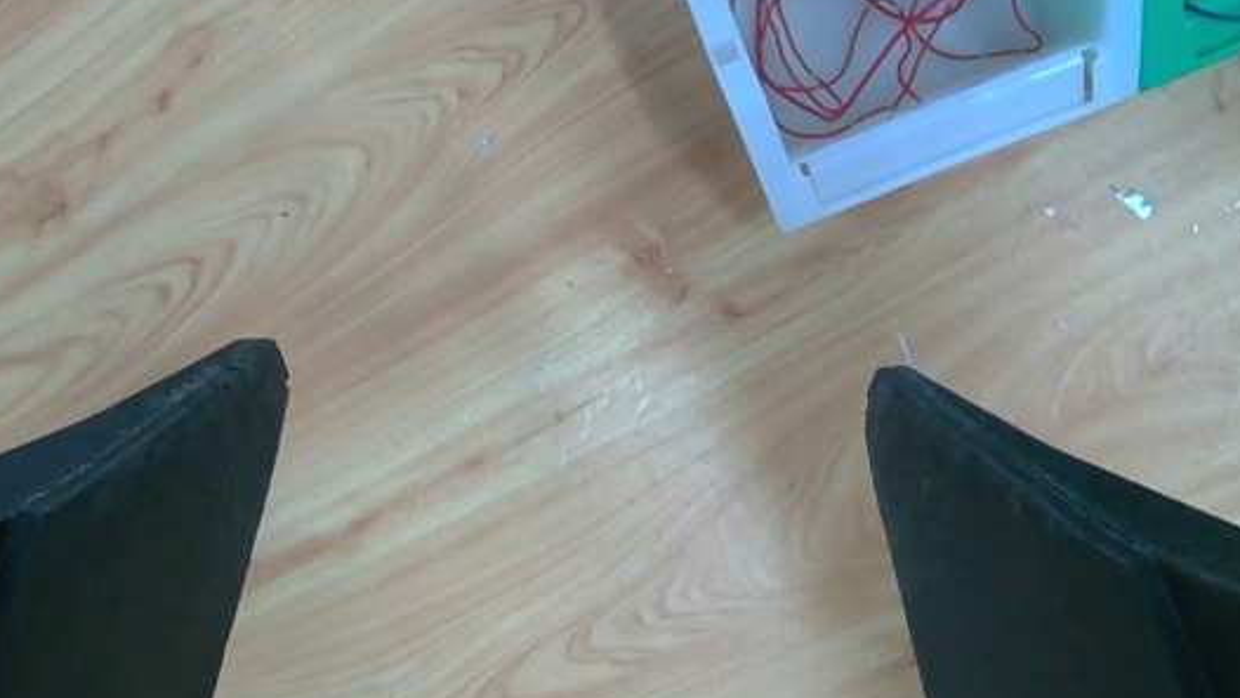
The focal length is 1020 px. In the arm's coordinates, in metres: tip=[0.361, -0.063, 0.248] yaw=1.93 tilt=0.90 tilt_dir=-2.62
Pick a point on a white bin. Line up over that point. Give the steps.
White bin: pixel (993, 102)
Going straight down, the gripper lands at: (698, 306)
Error right in the image: about 0.094 m
Error up in the image: about 0.067 m
Image right, in the arm's axes = (cos(yaw), sin(yaw)) = (cos(1.93), sin(1.93)) = (-0.352, 0.936)
Image up, in the arm's axes = (-sin(yaw), cos(yaw)) = (-0.936, -0.352)
Move = error right * image right + error up * image up = 0.094 * (-0.352, 0.936) + 0.067 * (-0.936, -0.352) = (-0.096, 0.064) m
Goal = tip + move = (0.361, -0.063) + (-0.096, 0.064) = (0.265, 0.001) m
Distance to move = sqrt((-0.096)^2 + 0.064^2) = 0.115 m
Already lined up (within 0.02 m)? 0.115 >= 0.02, so no
